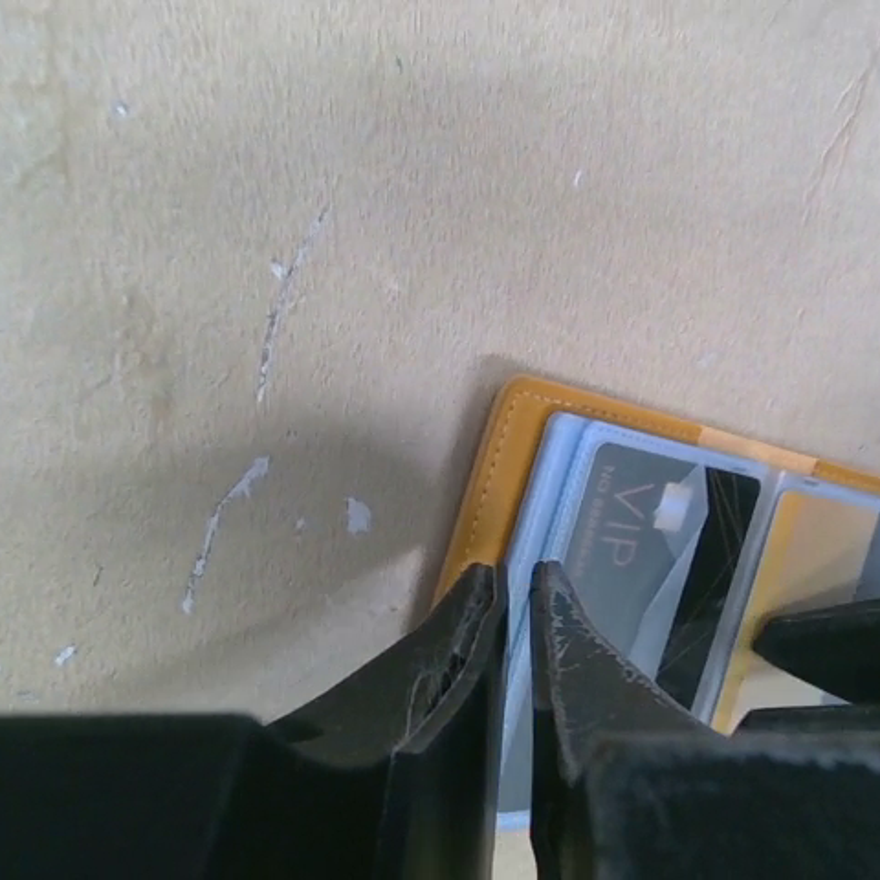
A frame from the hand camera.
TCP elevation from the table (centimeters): 2
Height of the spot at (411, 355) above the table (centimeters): 0
